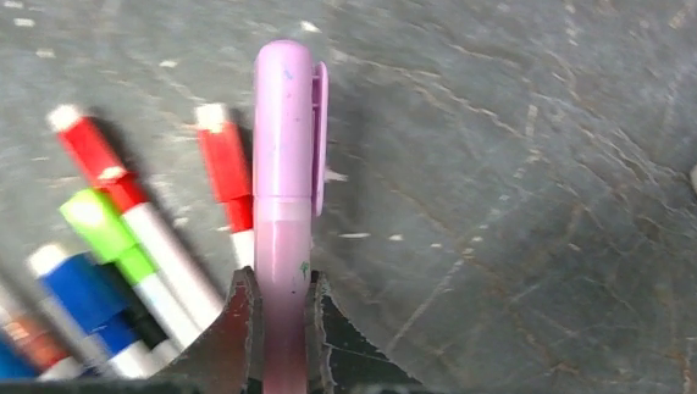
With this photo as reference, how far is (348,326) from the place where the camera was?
101 millimetres

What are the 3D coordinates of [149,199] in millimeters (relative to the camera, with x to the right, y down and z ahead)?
(-68, 1, 174)

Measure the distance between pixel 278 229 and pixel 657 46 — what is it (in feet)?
0.410

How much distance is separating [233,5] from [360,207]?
0.078 meters

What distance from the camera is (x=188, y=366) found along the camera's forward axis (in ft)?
0.257

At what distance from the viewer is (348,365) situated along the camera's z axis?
0.082 meters

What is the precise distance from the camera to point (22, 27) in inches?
6.90

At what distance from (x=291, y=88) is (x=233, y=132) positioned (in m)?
0.039

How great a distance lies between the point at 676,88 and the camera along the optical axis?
166 mm

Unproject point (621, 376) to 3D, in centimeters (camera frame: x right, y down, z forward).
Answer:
(8.3, 5.5, 16.7)

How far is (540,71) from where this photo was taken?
0.168 meters

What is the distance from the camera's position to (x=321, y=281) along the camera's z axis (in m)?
0.132

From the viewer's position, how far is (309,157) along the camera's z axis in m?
0.133

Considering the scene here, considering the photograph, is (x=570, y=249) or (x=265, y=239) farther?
(x=570, y=249)

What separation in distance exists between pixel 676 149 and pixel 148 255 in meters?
0.165

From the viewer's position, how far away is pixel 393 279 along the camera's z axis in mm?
170

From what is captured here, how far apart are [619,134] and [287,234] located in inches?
4.19

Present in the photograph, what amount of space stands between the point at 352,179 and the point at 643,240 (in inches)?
3.52

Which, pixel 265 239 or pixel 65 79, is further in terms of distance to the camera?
pixel 65 79

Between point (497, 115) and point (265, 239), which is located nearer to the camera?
point (265, 239)

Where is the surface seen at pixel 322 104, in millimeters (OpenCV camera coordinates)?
(-7, -23, 136)
